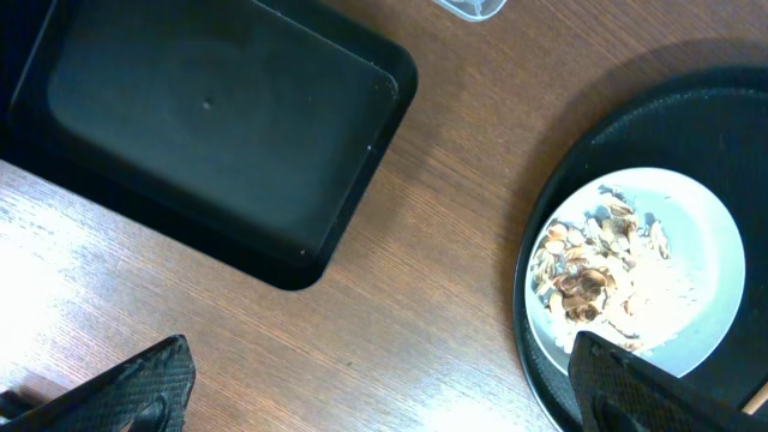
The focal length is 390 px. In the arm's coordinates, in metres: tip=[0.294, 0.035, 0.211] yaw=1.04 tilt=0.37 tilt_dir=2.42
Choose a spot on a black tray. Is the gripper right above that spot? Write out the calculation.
Black tray: at (207, 112)
Where the gripper would land: (364, 234)
Offset right in the image ≈ -0.119 m
Offset up in the image ≈ 0.094 m
Image right, in the arm's axes = (cos(yaw), sin(yaw)) = (cos(1.04), sin(1.04)) = (0.506, 0.862)
Image up, in the arm's axes = (-sin(yaw), cos(yaw)) = (-0.862, 0.506)
Move = offset right * image right + offset up * image up = -0.119 * (0.506, 0.862) + 0.094 * (-0.862, 0.506) = (-0.141, -0.055) m
Target = tip + move = (0.294, 0.035) + (-0.141, -0.055) = (0.153, -0.020) m
Distance to move = sqrt((-0.141)^2 + (-0.055)^2) = 0.151 m
Lined up (within 0.02 m)? 0.151 >= 0.02, so no
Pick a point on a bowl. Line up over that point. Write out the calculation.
Bowl: at (670, 199)
Where the gripper would land: (364, 234)
Offset right in the image ≈ 0.251 m
Offset up in the image ≈ 0.029 m
Image right, in the arm's axes = (cos(yaw), sin(yaw)) = (cos(1.04), sin(1.04)) = (0.506, 0.862)
Image up, in the arm's axes = (-sin(yaw), cos(yaw)) = (-0.862, 0.506)
Move = offset right * image right + offset up * image up = 0.251 * (0.506, 0.862) + 0.029 * (-0.862, 0.506) = (0.102, 0.231) m
Target = tip + move = (0.294, 0.035) + (0.102, 0.231) = (0.396, 0.266) m
Distance to move = sqrt(0.102^2 + 0.231^2) = 0.253 m
Already lined up (within 0.02 m)? 0.253 >= 0.02, so no
